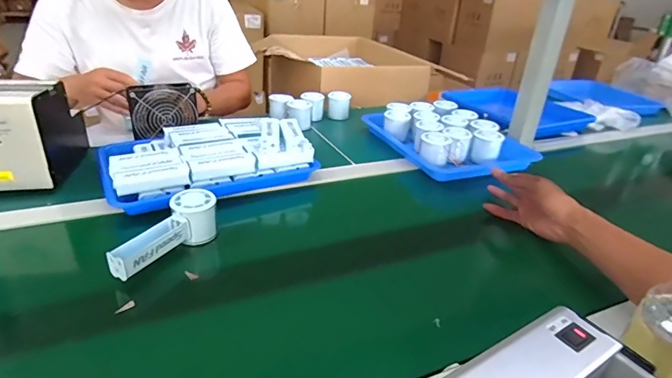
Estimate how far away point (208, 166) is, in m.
0.69
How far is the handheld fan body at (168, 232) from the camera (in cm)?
52.7
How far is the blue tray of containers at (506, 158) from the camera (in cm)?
88.1
